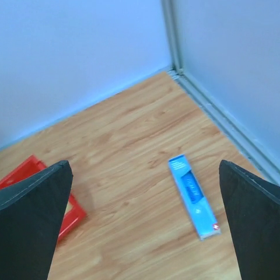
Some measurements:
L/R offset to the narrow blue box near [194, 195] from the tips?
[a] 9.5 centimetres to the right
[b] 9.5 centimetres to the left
[a]
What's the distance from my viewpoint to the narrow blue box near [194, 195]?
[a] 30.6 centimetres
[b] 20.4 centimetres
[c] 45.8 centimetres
[c]
